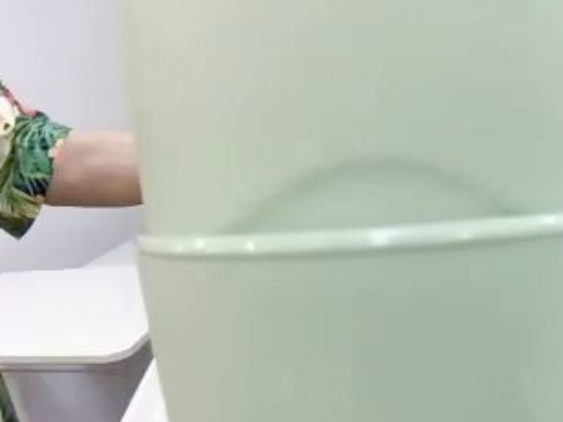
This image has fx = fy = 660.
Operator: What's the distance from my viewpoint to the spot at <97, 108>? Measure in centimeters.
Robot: It's about 276.2 cm away.
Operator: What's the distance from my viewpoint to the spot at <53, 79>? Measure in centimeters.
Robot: It's about 239.6 cm away.
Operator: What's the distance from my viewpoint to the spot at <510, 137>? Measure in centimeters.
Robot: It's about 7.1 cm away.
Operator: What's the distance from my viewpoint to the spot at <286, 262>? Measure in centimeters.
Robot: It's about 7.2 cm away.
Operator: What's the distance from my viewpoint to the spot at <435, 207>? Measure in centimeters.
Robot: It's about 7.1 cm away.
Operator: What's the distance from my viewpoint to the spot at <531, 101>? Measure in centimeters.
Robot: It's about 7.2 cm away.
